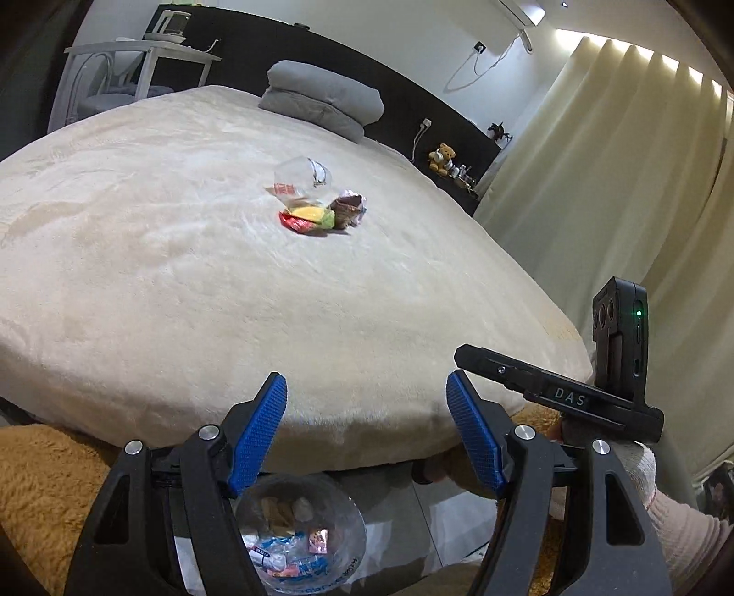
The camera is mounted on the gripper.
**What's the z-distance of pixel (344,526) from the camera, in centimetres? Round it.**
It's 42 cm away.

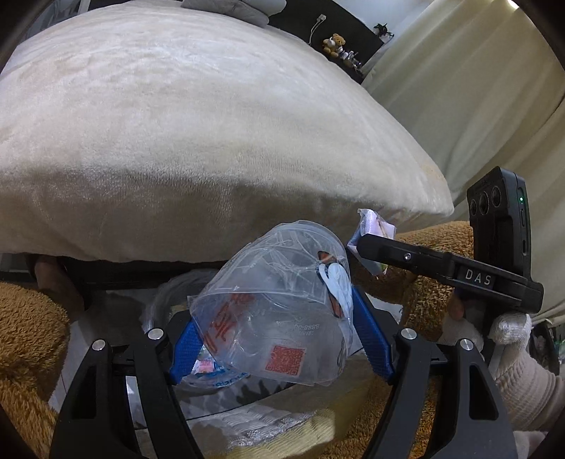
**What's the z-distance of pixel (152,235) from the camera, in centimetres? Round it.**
It's 18 cm away.

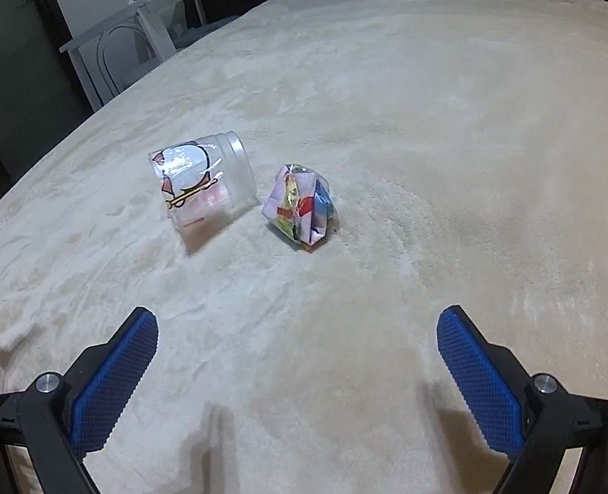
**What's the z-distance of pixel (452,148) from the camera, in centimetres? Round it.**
It's 26 cm away.

